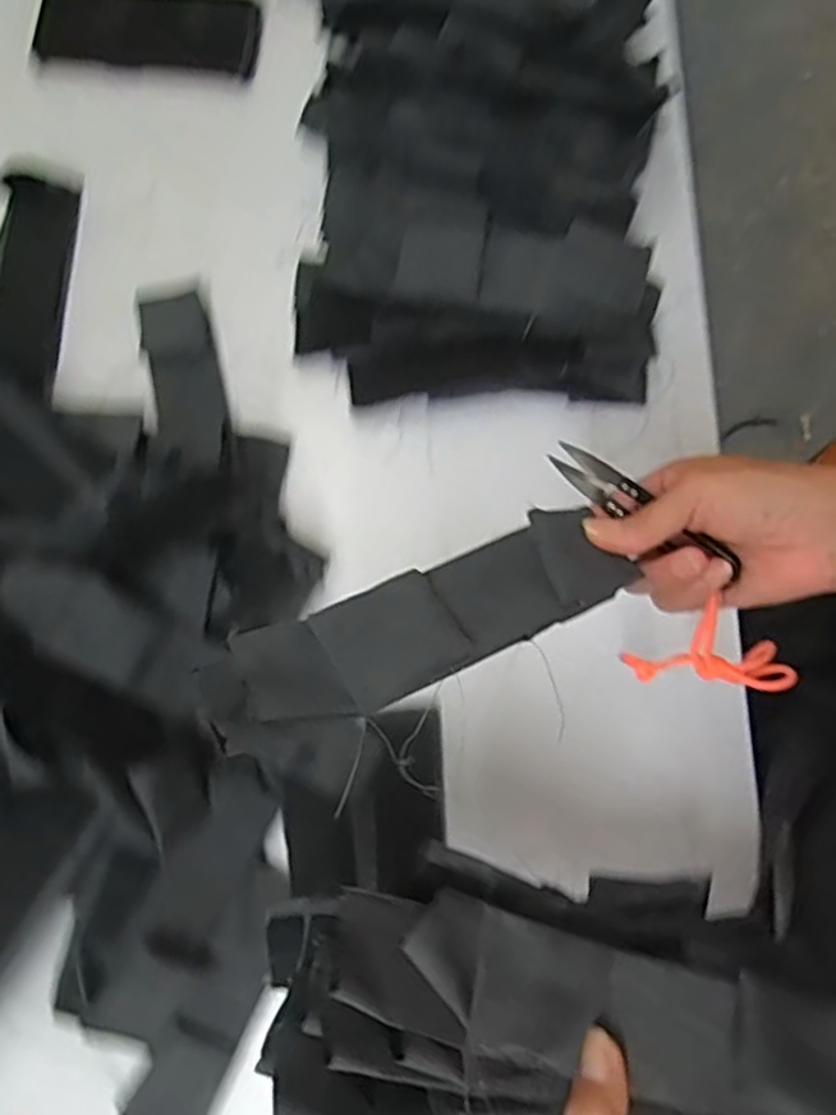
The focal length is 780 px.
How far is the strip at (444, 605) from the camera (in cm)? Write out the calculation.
Opposite edges: (207, 716), (601, 552)
True size: about 17.5 cm
Apparent size = sqrt((601 - 207)^2 + (716 - 552)^2) = 427 px
Depth = focal length * true size / apparent size = 780 * 17.5 / 427 = 32.0 cm
